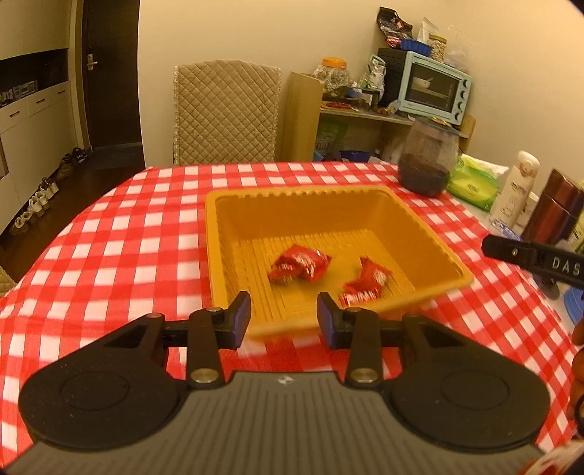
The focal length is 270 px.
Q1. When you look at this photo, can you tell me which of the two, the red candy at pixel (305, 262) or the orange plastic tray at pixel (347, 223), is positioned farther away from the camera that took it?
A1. The orange plastic tray

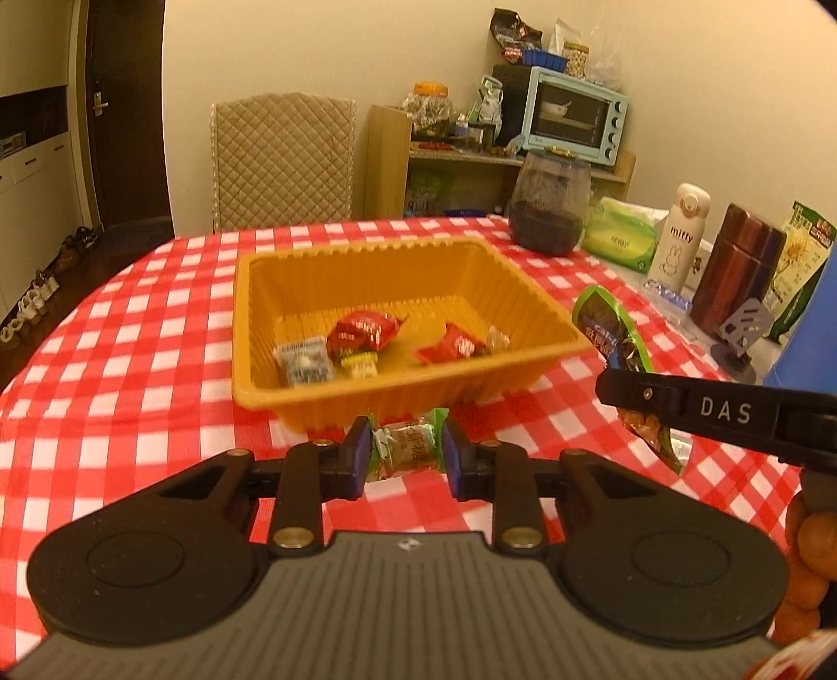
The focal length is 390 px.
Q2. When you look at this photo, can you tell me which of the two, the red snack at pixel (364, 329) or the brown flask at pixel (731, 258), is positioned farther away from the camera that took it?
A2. The brown flask

